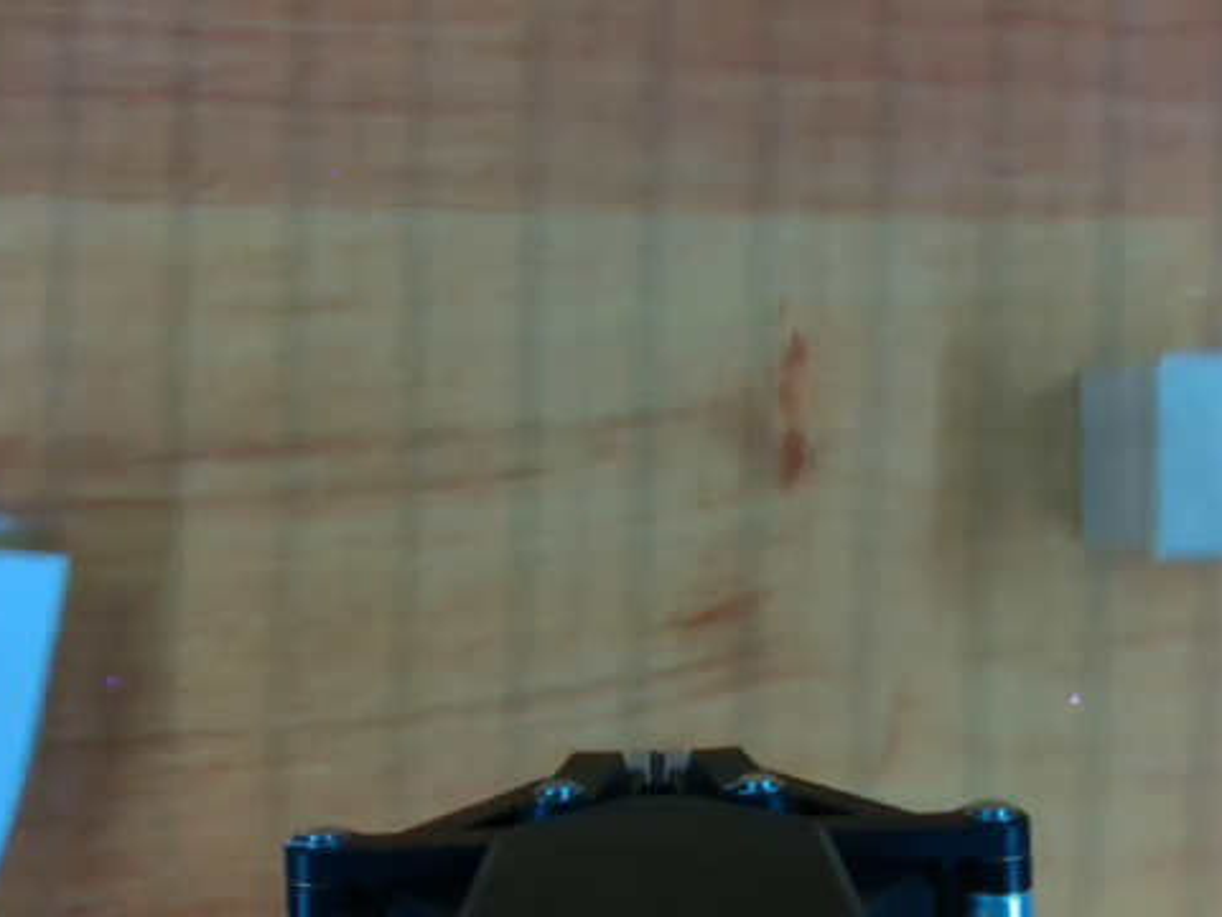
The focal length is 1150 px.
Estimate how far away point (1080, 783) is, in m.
0.408
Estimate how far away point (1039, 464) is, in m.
0.405
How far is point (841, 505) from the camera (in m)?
0.404
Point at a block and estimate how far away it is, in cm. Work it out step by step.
Location: (1213, 429)
Edges: (1216, 352), (1220, 558)
Size in pixels = √((1220 - 1216)² + (558 - 352)²) = 206 px
Physical size ≈ 6.1 cm
Distance from the camera = focal length · physical size / size in pixels = 1150 · 6.1 / 206 = 34.1 cm
